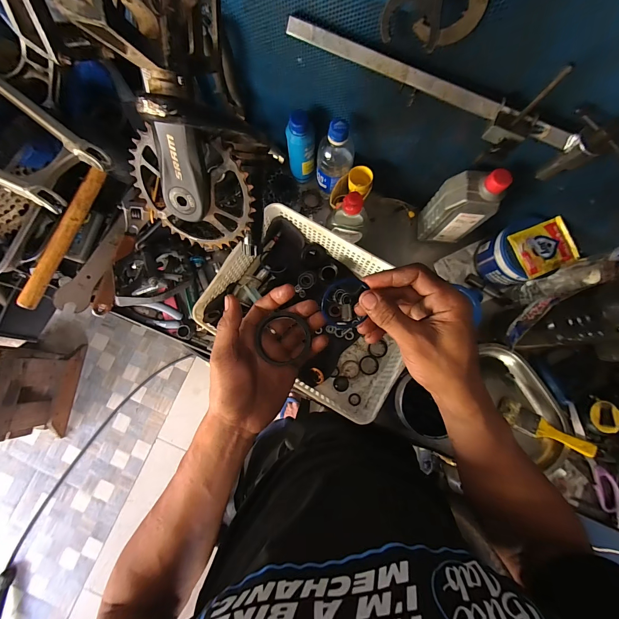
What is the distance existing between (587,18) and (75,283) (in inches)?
29.36

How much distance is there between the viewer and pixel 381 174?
0.57 m

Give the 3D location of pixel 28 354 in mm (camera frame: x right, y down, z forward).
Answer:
(-1000, 159, 1091)

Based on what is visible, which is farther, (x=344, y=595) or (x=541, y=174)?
(x=541, y=174)

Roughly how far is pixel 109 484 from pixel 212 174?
1487mm

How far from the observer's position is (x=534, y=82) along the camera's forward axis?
0.35 m

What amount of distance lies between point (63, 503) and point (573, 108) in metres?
1.89

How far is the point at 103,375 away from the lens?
1.35 meters

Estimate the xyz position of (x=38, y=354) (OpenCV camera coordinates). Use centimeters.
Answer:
(-102.5, 17.0, 116.2)

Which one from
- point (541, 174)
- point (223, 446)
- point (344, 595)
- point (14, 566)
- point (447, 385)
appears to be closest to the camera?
point (344, 595)

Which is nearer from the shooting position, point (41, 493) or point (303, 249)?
point (303, 249)

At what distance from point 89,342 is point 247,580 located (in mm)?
1480

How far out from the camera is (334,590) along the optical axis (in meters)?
0.21

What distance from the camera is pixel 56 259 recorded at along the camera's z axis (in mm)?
534

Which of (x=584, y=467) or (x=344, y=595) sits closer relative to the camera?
(x=344, y=595)

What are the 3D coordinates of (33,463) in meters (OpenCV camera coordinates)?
(-1.154, 0.642, 1.282)

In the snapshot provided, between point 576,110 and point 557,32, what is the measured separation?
0.08m

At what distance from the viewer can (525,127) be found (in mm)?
363

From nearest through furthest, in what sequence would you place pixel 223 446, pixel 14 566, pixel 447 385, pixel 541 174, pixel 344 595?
1. pixel 344 595
2. pixel 447 385
3. pixel 223 446
4. pixel 541 174
5. pixel 14 566

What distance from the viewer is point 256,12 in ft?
1.30

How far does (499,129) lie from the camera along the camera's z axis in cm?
36.2

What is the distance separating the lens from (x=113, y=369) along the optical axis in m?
1.36

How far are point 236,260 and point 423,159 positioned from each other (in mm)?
359
